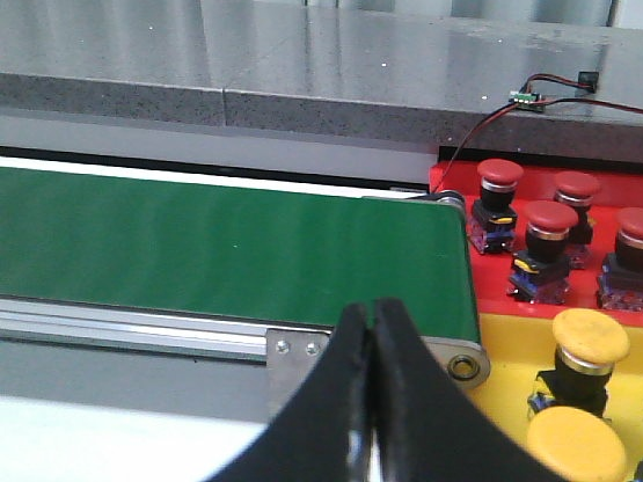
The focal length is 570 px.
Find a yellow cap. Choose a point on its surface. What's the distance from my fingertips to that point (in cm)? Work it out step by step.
Where the fingertips would meet: at (381, 347), depth ~ 11.7 cm
Yellow cap: at (570, 440), depth ~ 23.0 cm
Ahead = object depth - fingertip depth = 23.0 - 11.7 = 11.3 cm
Right of the fingertips ~ 7.8 cm
Down from the fingertips ~ 6.8 cm
Total distance = sqrt(ahead**2 + right**2 + down**2) = sqrt(11.3**2 + 7.8**2 + 6.8**2) = 15.3 cm
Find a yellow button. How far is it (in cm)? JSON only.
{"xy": [593, 337], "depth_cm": 28.8}
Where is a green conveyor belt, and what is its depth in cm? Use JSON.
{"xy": [153, 245], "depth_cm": 35.6}
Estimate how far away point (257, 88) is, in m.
0.583
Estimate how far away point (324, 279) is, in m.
0.332
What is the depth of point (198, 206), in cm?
40.1
